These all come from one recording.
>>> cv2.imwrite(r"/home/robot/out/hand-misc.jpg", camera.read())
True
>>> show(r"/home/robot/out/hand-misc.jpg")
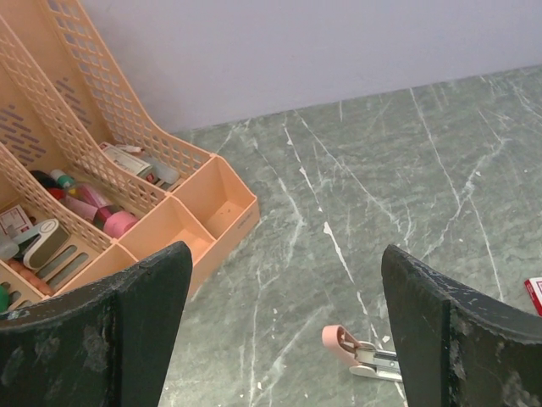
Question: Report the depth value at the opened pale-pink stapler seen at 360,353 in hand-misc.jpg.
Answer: ~0.366 m

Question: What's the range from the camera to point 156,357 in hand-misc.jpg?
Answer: ~0.116 m

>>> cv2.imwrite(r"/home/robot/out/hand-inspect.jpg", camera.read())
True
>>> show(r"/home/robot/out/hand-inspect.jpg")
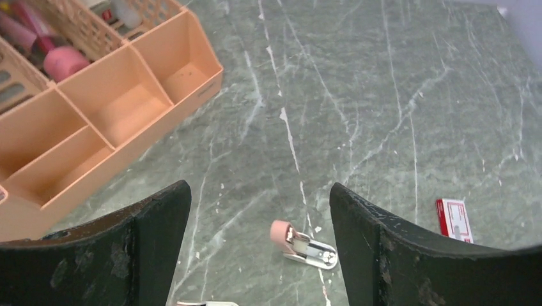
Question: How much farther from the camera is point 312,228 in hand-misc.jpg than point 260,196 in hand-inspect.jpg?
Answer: 0.162 m

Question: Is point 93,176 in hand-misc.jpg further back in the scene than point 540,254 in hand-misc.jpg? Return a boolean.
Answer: true

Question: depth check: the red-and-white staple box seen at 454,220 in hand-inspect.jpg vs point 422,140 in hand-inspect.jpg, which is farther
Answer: point 422,140 in hand-inspect.jpg

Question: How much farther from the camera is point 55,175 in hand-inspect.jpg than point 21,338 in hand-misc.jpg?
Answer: 0.212 m

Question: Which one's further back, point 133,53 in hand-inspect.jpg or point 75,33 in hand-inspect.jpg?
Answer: point 75,33 in hand-inspect.jpg

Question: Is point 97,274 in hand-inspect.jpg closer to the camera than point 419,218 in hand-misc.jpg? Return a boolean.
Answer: true

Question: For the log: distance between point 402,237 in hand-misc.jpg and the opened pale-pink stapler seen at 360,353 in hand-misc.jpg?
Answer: ~0.178 m

